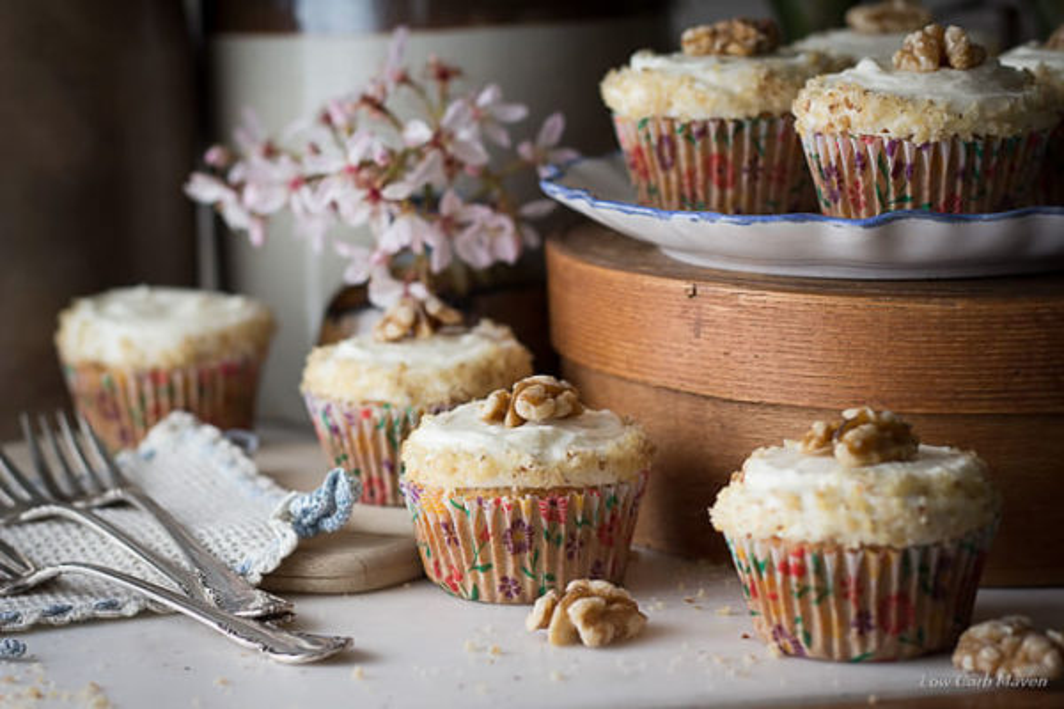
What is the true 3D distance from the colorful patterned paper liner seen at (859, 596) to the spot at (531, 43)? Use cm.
About 30.8 cm.
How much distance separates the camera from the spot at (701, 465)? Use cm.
About 71.5 cm.
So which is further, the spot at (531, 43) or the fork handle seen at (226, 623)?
Probably the spot at (531, 43).
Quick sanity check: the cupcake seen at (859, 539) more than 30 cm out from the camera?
Yes.
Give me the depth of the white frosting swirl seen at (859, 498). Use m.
Depth: 0.613 m.
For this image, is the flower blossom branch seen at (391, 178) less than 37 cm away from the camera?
No.
